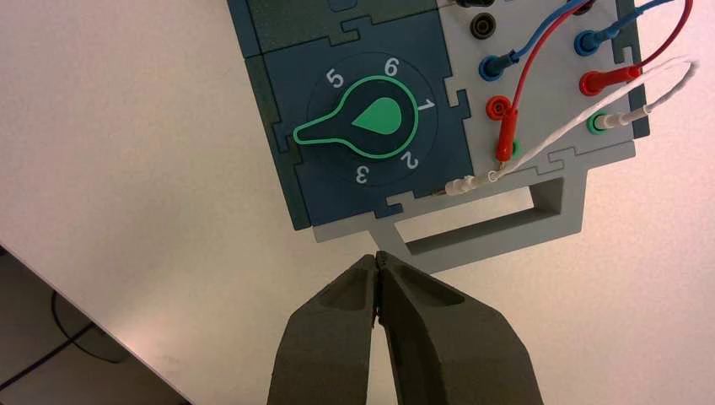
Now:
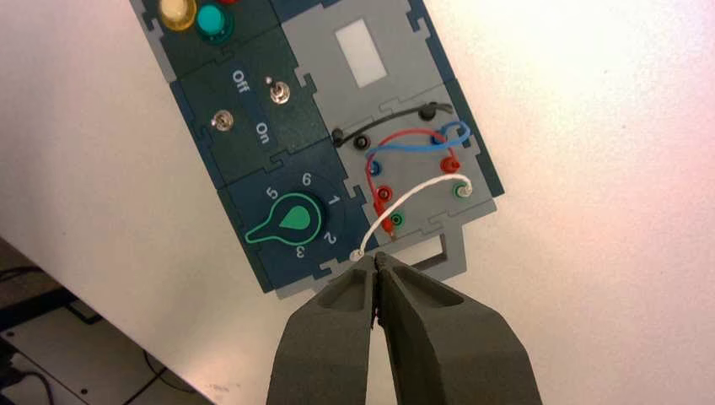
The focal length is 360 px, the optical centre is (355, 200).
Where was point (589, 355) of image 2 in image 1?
[636, 351]
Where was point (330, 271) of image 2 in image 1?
[400, 208]
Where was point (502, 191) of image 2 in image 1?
[647, 132]
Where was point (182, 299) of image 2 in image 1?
[137, 233]
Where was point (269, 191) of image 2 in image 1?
[330, 76]
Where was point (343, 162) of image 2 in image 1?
[450, 51]
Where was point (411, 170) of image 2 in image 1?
[541, 81]
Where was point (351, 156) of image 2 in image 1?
[462, 44]
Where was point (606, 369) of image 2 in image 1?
[650, 367]
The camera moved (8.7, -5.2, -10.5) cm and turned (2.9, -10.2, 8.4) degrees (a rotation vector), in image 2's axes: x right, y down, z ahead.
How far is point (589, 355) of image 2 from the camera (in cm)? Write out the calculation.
Match in image 1: (636, 351)
Lens distortion: small
Corrected for the turn = (636, 351) rotated by (-2.9, 10.2, -8.4) degrees = (793, 347)
Disparity in x = 793 - 589 = 204 px
Pixels from centre = 793 - 355 = 438 px
Depth = (focal length · move right - pixels from centre · move ahead) / disparity = (360 · 8.7 - 438 · (-10.5)) / 204 = (3132 - (-4599)) / 204 = 7731 / 204 = 37.9 cm
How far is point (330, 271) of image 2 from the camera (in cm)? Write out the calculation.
Match in image 1: (400, 208)
Lens distortion: small
Corrected for the turn = (400, 208) rotated by (-2.9, 10.2, -8.4) degrees = (469, 215)
Disparity in x = 469 - 330 = 139 px
Pixels from centre = 469 - 355 = 114 px
Depth = (focal length · move right - pixels from centre · move ahead) / disparity = (360 · 8.7 - 114 · (-10.5)) / 139 = (3132 - (-1197)) / 139 = 4329 / 139 = 31.1 cm
